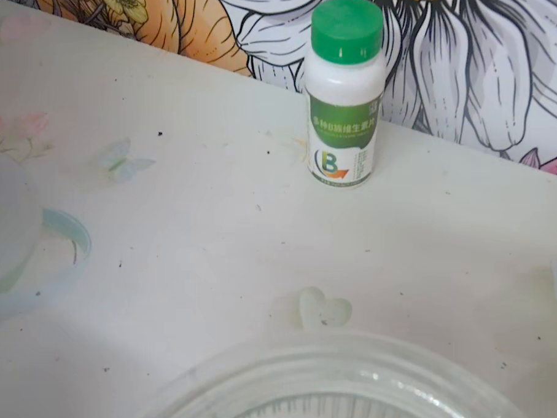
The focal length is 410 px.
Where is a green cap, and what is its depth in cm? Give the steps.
Location: (347, 19)
Opposite edges: (311, 30), (382, 30)
Span in pixels = 382 - 311 = 71 px
True span ~ 3.9 cm
Distance = focal length * true span / span in pixels = 410 * 3.9 / 71 = 22.5 cm
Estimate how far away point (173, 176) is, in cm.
31.0
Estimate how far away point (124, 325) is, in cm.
25.0
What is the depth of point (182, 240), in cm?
28.1
